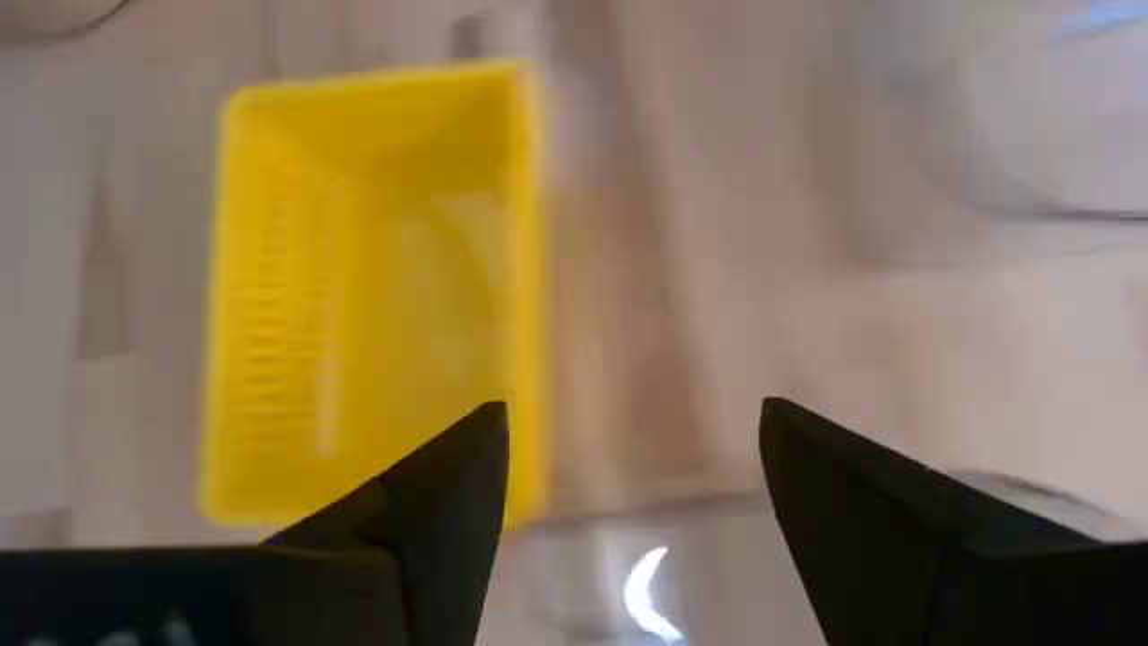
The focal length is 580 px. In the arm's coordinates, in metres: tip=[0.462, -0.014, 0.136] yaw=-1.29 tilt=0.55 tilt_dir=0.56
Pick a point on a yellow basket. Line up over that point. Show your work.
Yellow basket: pixel (368, 289)
Going straight down, the gripper lands at: (665, 420)
Offset right in the image: about -0.132 m
Offset up in the image: about 0.058 m
Image right, in the arm's axes = (cos(yaw), sin(yaw)) = (cos(-1.29), sin(-1.29)) = (0.277, -0.961)
Image up, in the arm's axes = (-sin(yaw), cos(yaw)) = (0.961, 0.277)
Move = offset right * image right + offset up * image up = -0.132 * (0.277, -0.961) + 0.058 * (0.961, 0.277) = (0.019, 0.143) m
New position = tip + move = (0.462, -0.014) + (0.019, 0.143) = (0.481, 0.129) m
Length of the move = sqrt(0.019^2 + 0.143^2) = 0.144 m
Lined up before moving (within 0.02 m)? 0.144 >= 0.02, so no
